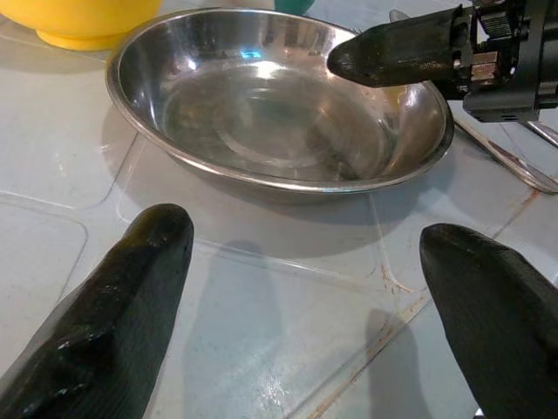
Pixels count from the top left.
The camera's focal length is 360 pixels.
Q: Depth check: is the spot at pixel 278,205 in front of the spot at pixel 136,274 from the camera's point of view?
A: No
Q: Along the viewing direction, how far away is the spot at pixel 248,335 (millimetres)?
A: The depth is 114 mm.
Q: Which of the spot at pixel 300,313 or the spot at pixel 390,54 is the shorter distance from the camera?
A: the spot at pixel 300,313
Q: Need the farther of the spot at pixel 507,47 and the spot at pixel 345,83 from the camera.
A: My answer is the spot at pixel 345,83.
